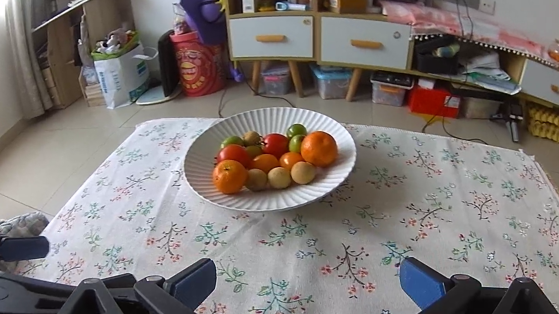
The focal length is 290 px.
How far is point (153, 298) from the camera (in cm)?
7.1
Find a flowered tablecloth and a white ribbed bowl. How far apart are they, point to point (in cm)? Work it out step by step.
Flowered tablecloth: pixel (446, 209), depth: about 31.9 cm
White ribbed bowl: pixel (271, 201), depth: about 29.1 cm
Gap across the image: about 20.3 cm
Depth gap = 31.9 - 29.1 = 2.8 cm
Distance = sqrt(gap across the image^2 + depth gap^2) = sqrt(20.3^2 + 2.8^2) = 20.5 cm
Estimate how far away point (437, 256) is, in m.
0.270
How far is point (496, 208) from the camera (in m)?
0.314
